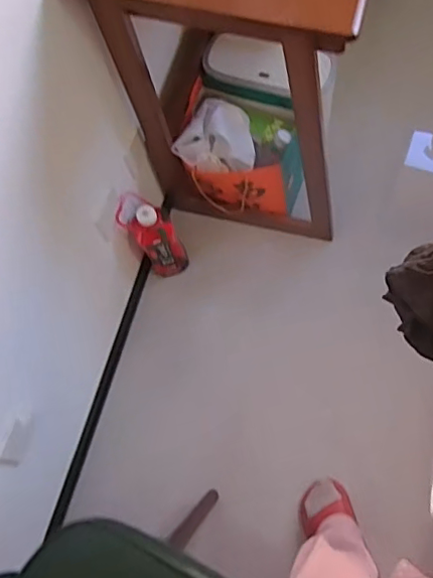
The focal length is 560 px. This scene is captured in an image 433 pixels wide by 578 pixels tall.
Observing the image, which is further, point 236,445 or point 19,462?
point 236,445

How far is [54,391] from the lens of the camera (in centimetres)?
114.2

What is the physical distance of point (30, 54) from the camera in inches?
33.57

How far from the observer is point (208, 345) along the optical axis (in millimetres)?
1445

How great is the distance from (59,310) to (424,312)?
0.764 metres

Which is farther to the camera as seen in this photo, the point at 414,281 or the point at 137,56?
the point at 137,56

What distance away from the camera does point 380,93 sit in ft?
6.509

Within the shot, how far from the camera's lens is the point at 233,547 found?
1.355 metres

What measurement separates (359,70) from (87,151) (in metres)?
1.279

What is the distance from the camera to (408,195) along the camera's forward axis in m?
2.736

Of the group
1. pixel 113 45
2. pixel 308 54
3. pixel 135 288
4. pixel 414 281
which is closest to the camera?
pixel 414 281

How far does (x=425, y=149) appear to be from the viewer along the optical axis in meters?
2.571

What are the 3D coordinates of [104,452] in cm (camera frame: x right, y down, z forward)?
(-23.5, 35.9, 132.5)

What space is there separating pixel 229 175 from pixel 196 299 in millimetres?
344

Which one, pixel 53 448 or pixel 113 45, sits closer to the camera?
pixel 113 45

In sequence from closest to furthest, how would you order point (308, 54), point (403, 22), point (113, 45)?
point (308, 54)
point (113, 45)
point (403, 22)

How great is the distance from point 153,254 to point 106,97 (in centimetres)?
38.3

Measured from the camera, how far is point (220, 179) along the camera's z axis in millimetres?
1278

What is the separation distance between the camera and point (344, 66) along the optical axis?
192.6cm

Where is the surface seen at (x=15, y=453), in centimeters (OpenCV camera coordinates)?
(-32.8, 27.6, 104.1)

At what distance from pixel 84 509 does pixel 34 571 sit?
0.431 metres

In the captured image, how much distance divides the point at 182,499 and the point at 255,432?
0.226 metres

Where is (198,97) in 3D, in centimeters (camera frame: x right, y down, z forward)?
(-3.4, -46.0, 134.4)
